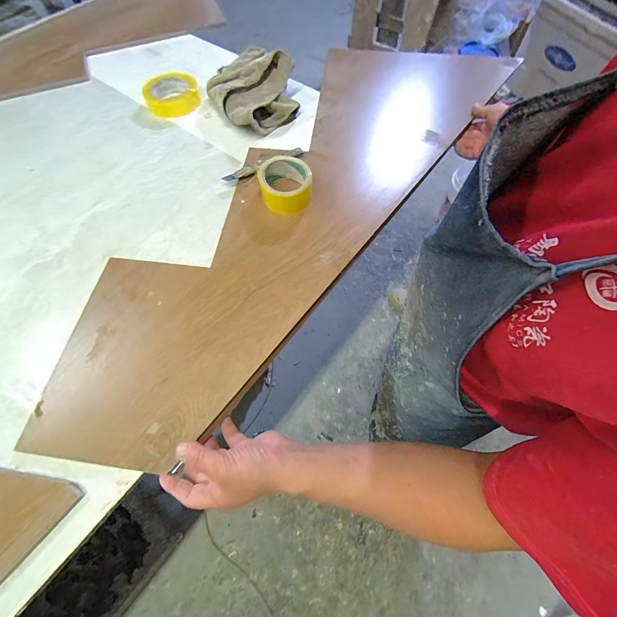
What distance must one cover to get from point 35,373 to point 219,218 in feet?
1.184

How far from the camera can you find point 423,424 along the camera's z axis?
1.741 feet

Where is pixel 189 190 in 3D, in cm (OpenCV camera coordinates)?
(-23.3, -23.2, 56.7)

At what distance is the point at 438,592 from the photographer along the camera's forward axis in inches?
37.83

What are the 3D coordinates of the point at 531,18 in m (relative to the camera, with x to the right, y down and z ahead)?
(1.334, -1.734, 1.729)

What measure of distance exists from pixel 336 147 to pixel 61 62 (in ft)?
2.768

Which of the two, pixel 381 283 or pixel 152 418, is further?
pixel 381 283

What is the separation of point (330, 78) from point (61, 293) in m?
0.725

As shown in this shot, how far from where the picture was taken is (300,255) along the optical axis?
477 millimetres

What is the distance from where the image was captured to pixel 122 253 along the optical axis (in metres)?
0.496

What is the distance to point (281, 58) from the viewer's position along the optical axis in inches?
23.98

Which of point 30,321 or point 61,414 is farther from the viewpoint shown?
point 30,321

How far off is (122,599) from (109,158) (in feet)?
4.166

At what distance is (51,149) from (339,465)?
818 mm

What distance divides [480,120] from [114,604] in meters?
1.684

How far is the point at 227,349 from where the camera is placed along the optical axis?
0.411m

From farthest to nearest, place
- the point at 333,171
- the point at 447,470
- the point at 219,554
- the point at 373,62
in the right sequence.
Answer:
1. the point at 219,554
2. the point at 373,62
3. the point at 333,171
4. the point at 447,470

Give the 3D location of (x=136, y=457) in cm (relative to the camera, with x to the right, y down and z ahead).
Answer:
(-21.0, 18.3, 35.4)

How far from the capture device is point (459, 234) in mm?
248

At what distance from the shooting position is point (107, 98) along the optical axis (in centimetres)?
70.0

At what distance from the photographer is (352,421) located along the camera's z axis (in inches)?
47.22

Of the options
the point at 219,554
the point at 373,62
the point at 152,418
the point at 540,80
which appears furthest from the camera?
the point at 540,80
